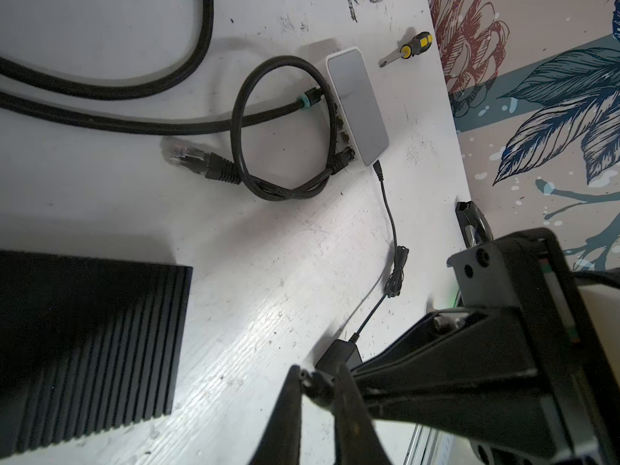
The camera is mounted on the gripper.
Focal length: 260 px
### Suppose the loose network plug gets bumped leftward in the photo. Does that move it toward the centre?
no

### With view-space z negative in front of the camera, would the white switch or the loose network plug have a z of smaller magnitude? Answer the white switch or the loose network plug.
the loose network plug

### Which way do you tap the white switch, left or right in this view, to open the gap between it and the loose network plug?
right

### Stretching a string straight from the camera to each, which of the white switch or the loose network plug needs less string?
the loose network plug

